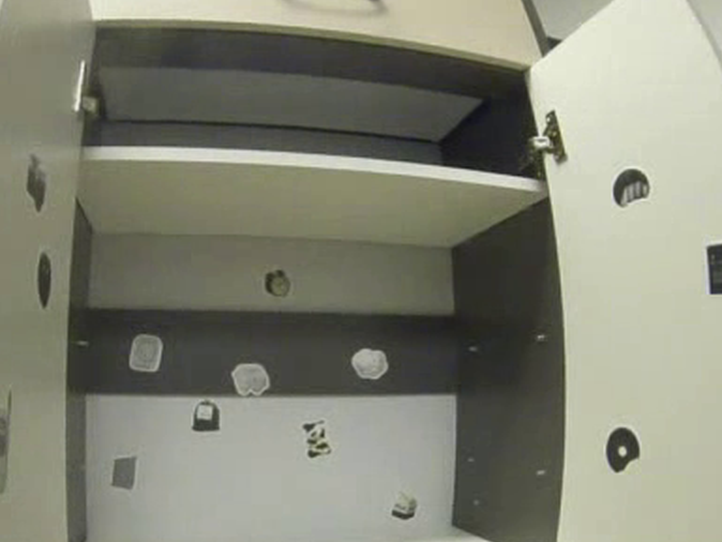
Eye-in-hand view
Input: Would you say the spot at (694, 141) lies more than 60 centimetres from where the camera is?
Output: No
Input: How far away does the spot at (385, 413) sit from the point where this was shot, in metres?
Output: 0.773
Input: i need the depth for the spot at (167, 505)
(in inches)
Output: 25.7
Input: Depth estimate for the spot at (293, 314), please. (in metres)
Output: 0.759
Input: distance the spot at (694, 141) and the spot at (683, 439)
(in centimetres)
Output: 24.5
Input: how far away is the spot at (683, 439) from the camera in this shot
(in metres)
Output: 0.388
